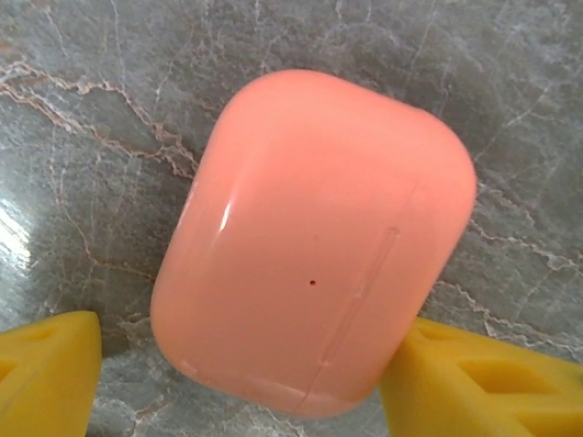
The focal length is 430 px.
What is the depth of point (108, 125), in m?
0.081
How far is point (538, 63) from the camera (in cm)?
7.9
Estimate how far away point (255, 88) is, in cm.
6.5
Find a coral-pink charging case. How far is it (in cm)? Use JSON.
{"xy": [327, 209], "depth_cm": 6.3}
